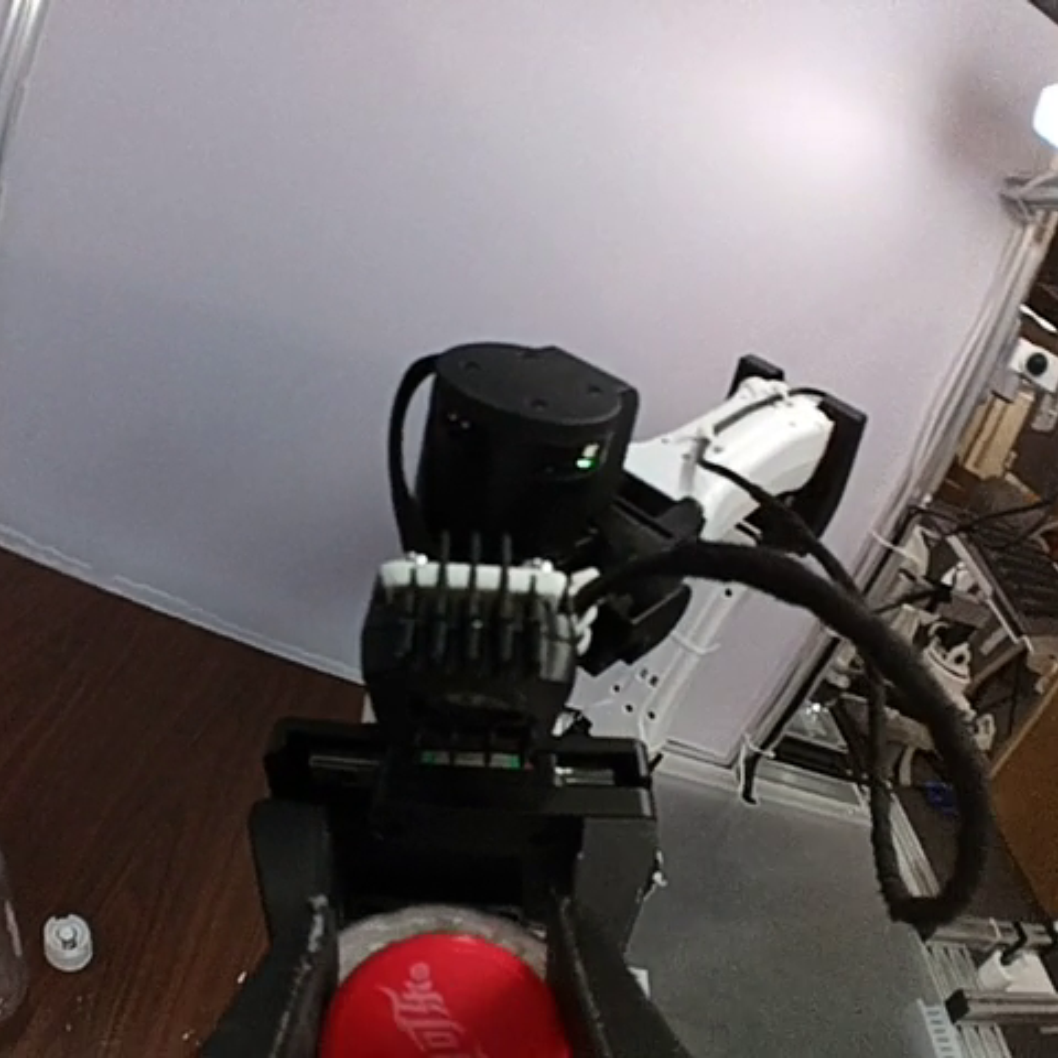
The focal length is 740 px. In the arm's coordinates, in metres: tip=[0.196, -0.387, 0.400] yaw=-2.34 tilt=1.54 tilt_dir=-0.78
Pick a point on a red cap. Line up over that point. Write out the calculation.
Red cap: at (441, 992)
Where the gripper would land: below the image
Error right in the image ≈ -0.004 m
Error up in the image ≈ -0.016 m, ignoring height (the point only appears above the landing spot because of the viewpoint)
Image right, in the arm's axes = (cos(yaw), sin(yaw)) = (cos(-2.34), sin(-2.34)) = (-0.696, -0.718)
Image up, in the arm's axes = (-sin(yaw), cos(yaw)) = (0.718, -0.696)
Move = error right · image right + error up · image up = -0.004 · (-0.696, -0.718) + (-0.016) · (0.718, -0.696) = (-0.009, 0.014) m
New position = tip + move = (0.196, -0.387) + (-0.009, 0.014) = (0.187, -0.373) m
Length of the move = √((-0.009)² + 0.014²) = 0.017 m
Lined up before moving (within 0.02 m)? 0.017 < 0.02, so yes
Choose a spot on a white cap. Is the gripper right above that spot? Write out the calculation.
White cap: at (65, 935)
Where the gripper would land: below the image
Error right in the image ≈ -0.137 m
Error up in the image ≈ 0.180 m
Image right, in the arm's axes = (cos(yaw), sin(yaw)) = (cos(-2.34), sin(-2.34)) = (-0.696, -0.718)
Image up, in the arm's axes = (-sin(yaw), cos(yaw)) = (0.718, -0.696)
Move = error right · image right + error up · image up = -0.137 · (-0.696, -0.718) + 0.180 · (0.718, -0.696) = (0.225, -0.027) m
New position = tip + move = (0.196, -0.387) + (0.225, -0.027) = (0.421, -0.414) m
Length of the move = √(0.225² + (-0.027)²) = 0.227 m
Lined up (within 0.02 m)? 0.227 ≥ 0.02, so no
